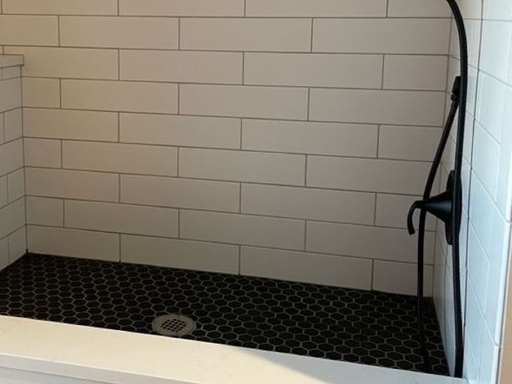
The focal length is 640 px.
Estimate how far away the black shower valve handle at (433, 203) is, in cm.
128.5
